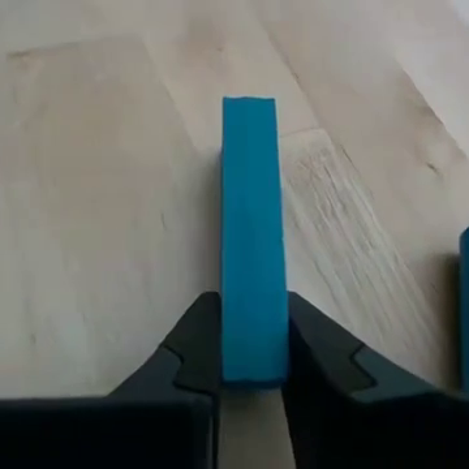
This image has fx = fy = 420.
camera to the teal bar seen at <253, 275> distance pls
3.7 inches.
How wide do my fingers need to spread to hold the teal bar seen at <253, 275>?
0.5 inches.
